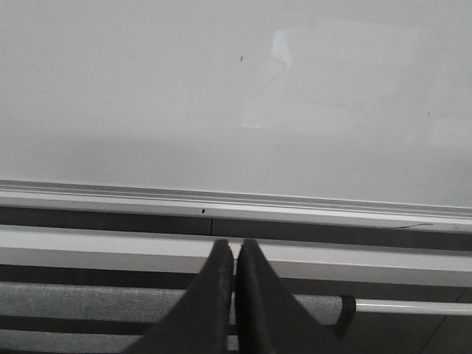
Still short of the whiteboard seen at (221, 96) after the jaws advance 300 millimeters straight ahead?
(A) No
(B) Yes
(A)
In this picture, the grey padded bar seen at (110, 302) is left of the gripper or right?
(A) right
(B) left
(B)
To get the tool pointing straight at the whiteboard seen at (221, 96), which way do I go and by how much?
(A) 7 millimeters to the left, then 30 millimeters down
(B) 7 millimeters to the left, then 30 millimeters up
(B)
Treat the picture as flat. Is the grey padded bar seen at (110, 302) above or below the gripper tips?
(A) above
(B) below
(B)
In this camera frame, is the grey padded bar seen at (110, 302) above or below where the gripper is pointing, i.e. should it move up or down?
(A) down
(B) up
(A)
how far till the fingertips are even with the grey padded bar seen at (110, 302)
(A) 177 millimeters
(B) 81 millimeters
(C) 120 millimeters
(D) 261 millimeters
(C)
